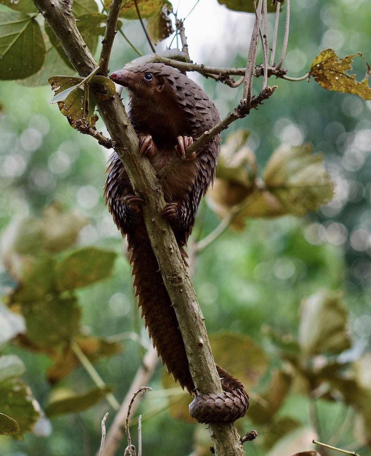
### Please report the distance between the lens and the spot at (85, 68). Reply in plain English.
40.1 in, roughly.

### Please report the distance between the lens and the bare twig at (220, 127). Reply in plain English.
38.1 in, roughly.

### Please report the distance between the lens and the dry broken stick at (93, 133). Reply in plain English.
38.2 in, roughly.

### Please report the distance between the lens and the spot at (133, 244). Reply in plain English.
45.4 in, roughly.

